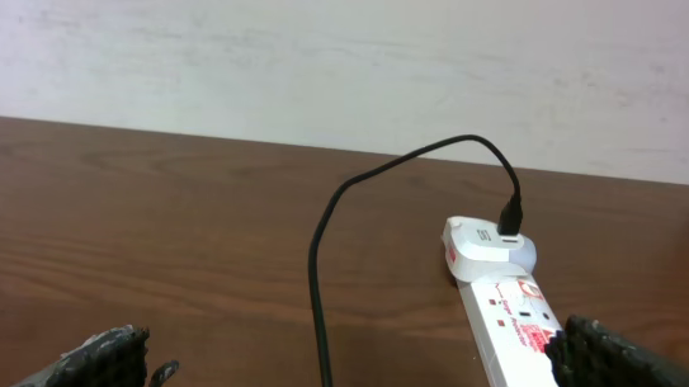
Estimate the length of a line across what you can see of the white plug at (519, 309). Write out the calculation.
Real span: about 6.5 cm
Edge pixels: (471, 326), (546, 301)
Span in the image = sqrt((546 - 471)^2 + (326 - 301)^2) = 79 px
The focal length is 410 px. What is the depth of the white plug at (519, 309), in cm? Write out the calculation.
Distance from the camera = focal length * real span / span in the image = 410 * 6.5 / 79 = 33.7 cm
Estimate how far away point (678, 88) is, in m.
0.562
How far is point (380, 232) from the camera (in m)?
0.437
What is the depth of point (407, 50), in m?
0.551
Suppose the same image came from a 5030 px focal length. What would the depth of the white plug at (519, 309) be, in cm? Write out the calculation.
Distance from the camera = focal length * real span / span in the image = 5030 * 6.5 / 79 = 413.9 cm
